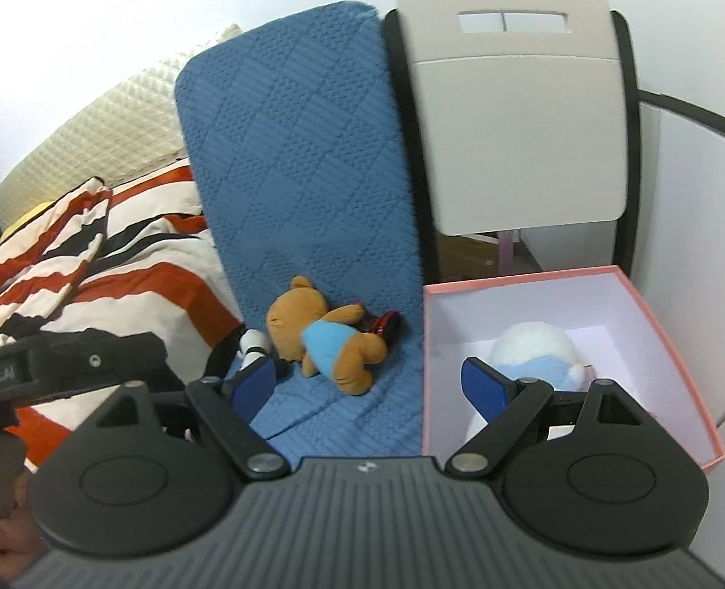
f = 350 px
farther item, pixel x=281, y=264 vs pixel x=225, y=22 = pixel x=225, y=22
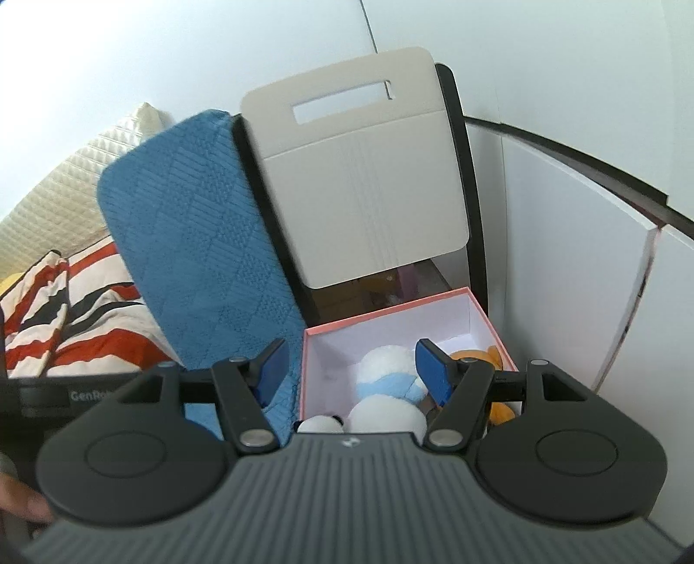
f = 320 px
farther item, pixel x=165, y=212 vs pixel x=357, y=85 = pixel x=165, y=212
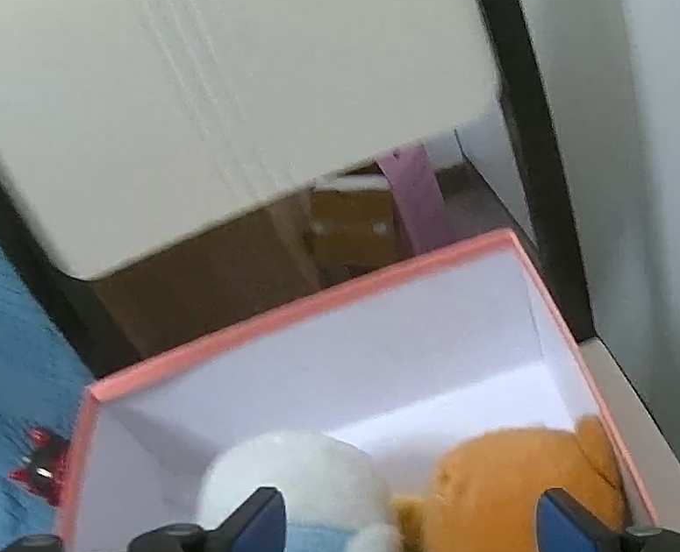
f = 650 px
farther item, pixel x=183, y=177 vs pixel x=429, y=194 = pixel x=429, y=194
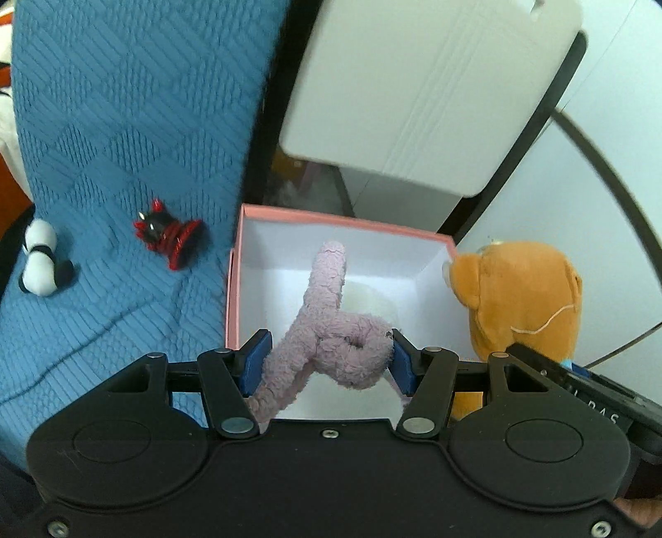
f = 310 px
farther item, pixel x=396, y=232 vs pixel x=409, y=361 = pixel x=396, y=232
